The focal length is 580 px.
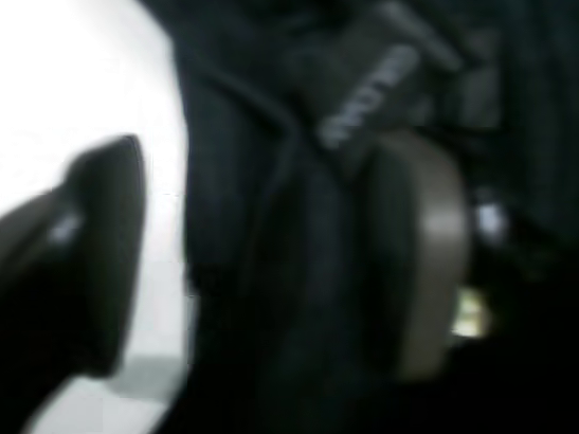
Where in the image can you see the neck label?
[372,91]

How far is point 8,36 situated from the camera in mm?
117

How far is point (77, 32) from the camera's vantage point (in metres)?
0.115

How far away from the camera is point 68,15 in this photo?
114 mm

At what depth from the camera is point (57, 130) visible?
0.122 metres

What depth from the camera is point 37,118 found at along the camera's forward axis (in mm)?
122
